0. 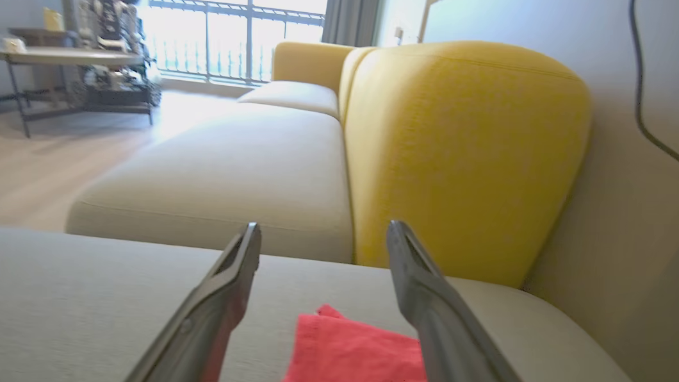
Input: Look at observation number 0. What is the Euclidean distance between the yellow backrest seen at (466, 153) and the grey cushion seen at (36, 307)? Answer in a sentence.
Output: The real-world distance between the yellow backrest seen at (466, 153) and the grey cushion seen at (36, 307) is approximately 22.4 in.
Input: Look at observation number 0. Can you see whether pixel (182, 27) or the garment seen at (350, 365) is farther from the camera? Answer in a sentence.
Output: Of pixel (182, 27) and the garment seen at (350, 365), the camera is farther from pixel (182, 27).
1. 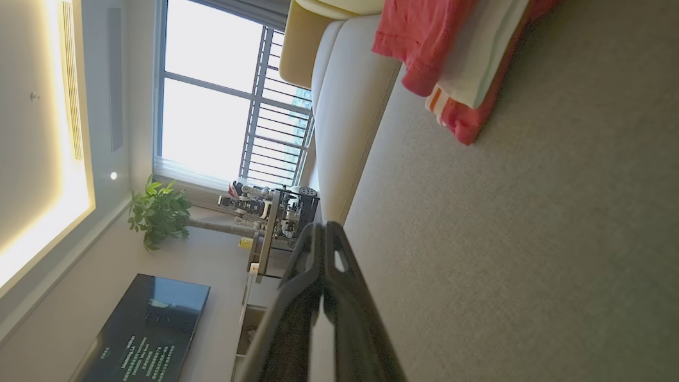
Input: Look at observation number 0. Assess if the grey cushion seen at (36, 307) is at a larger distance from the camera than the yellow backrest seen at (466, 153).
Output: no
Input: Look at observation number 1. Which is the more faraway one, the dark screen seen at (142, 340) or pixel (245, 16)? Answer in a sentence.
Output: Measured from the camera, the farther of the dark screen seen at (142, 340) and pixel (245, 16) is pixel (245, 16).
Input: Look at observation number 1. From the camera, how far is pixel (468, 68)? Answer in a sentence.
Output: Relative to the camera, pixel (468, 68) sits at a depth of 7.5 in.
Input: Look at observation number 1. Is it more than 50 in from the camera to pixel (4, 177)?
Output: yes
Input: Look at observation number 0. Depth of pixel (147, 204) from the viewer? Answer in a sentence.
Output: The picture puts pixel (147, 204) at a depth of 22.8 in.
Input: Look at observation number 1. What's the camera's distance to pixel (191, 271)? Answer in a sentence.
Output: In camera coordinates, pixel (191, 271) has a depth of 127.2 in.
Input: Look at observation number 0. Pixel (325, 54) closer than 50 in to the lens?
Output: no
